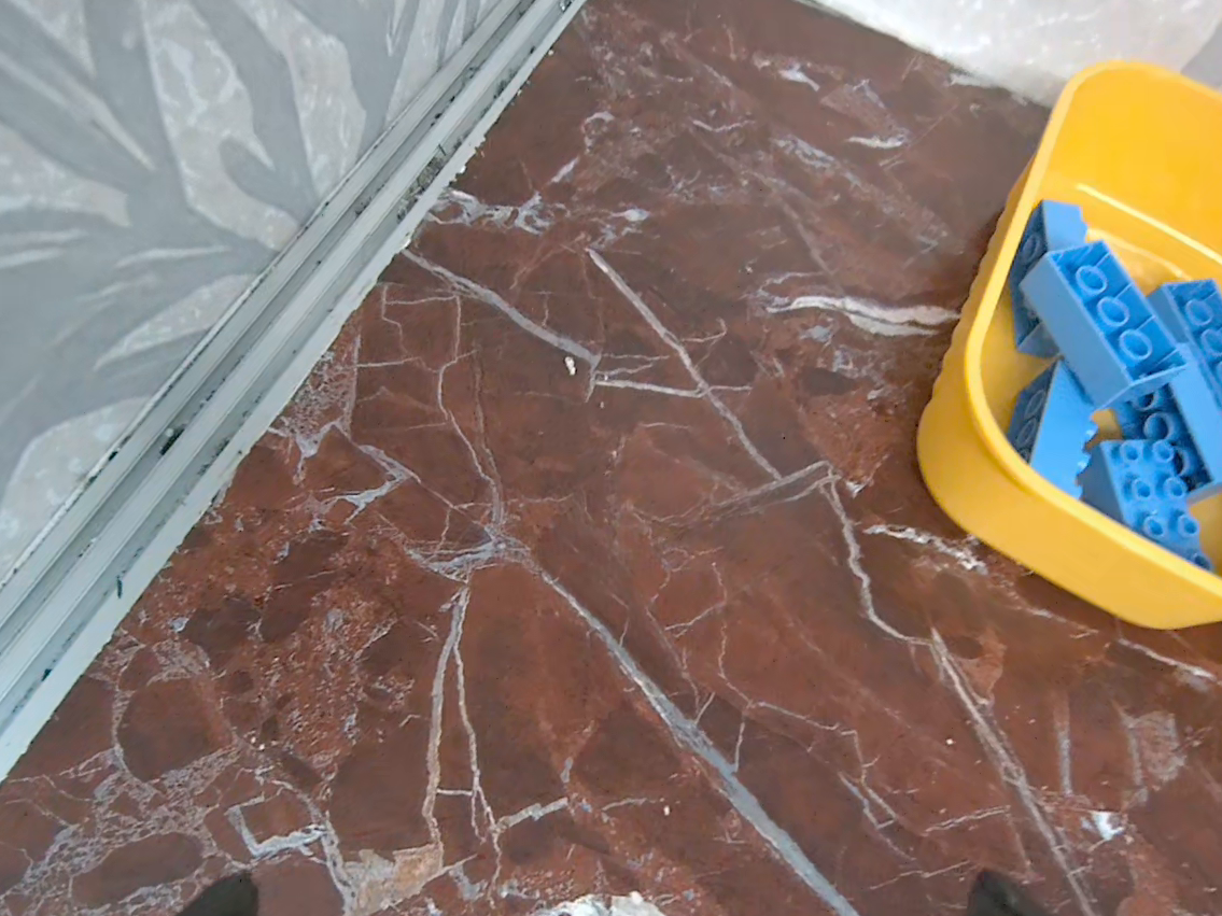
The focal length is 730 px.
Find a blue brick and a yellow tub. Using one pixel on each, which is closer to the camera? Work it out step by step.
Blue brick: pixel (1055, 426), depth ≈ 30.8 cm
Yellow tub: pixel (1198, 184), depth ≈ 37.3 cm
Compare the depths: 30.8 < 37.3
Closer to the camera: blue brick
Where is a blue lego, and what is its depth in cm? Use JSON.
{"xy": [1191, 306], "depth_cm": 35.2}
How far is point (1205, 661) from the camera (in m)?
0.314
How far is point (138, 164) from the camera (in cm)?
29.7
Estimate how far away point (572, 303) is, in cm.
34.5
